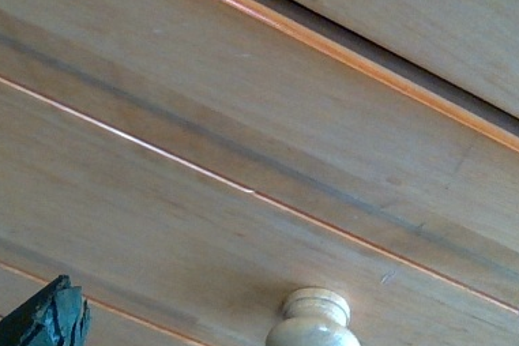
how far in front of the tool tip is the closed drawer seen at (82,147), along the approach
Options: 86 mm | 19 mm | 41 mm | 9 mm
41 mm

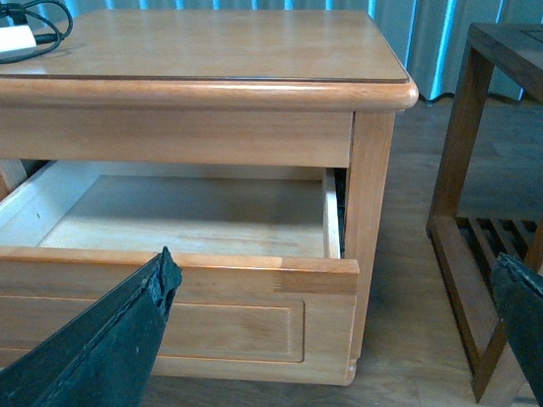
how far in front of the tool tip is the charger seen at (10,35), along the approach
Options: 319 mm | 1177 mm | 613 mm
319 mm

